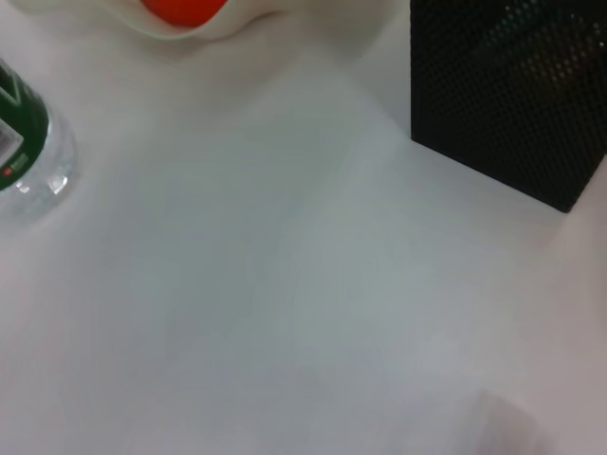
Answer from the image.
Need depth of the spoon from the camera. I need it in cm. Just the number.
not in this picture
Point column 532, row 165: less than 10 cm from camera? Reply YES or NO.
NO
Please compare the bottle and point column 121, row 178 and say which is nearer to the camera.
bottle
